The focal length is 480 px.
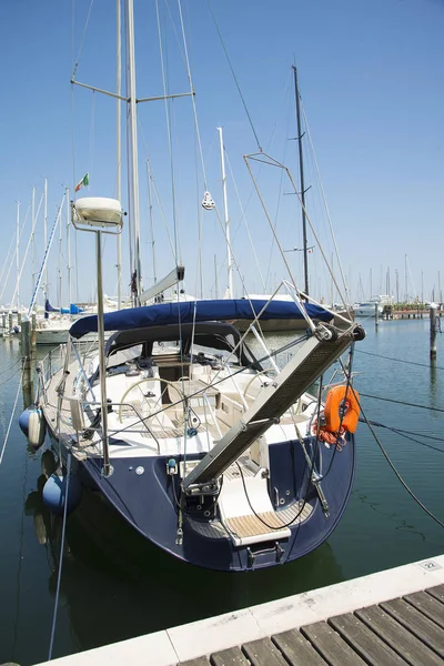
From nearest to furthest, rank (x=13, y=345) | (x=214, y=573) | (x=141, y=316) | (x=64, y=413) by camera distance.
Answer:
(x=214, y=573), (x=141, y=316), (x=64, y=413), (x=13, y=345)

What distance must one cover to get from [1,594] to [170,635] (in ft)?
9.76

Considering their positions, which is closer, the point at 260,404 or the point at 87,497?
the point at 260,404

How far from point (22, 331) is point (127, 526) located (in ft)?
60.2

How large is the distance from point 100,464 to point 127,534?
77cm

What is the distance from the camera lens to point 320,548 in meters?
5.92

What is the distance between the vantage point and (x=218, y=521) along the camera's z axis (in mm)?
4969

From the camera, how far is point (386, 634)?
3.21 metres

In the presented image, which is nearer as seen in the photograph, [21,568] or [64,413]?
[21,568]

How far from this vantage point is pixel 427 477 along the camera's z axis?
8.23 meters

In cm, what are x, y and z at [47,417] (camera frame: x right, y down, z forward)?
(-287, 140, 786)

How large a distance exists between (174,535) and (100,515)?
1082 mm

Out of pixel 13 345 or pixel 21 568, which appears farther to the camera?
pixel 13 345

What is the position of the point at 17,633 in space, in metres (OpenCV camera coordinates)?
(-1.95, 2.86, 4.55)

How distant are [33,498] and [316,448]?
5.53 meters

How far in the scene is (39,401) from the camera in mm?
9633

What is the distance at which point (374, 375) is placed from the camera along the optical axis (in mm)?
19062

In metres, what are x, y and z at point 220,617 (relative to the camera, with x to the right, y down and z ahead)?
(-0.01, 2.03, 3.40)

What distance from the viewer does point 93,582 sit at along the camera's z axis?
5273 mm

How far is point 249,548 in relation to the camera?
456cm

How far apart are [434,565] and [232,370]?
4596 mm

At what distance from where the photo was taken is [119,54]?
1150cm

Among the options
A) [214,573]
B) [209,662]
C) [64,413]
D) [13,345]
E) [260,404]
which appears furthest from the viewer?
[13,345]
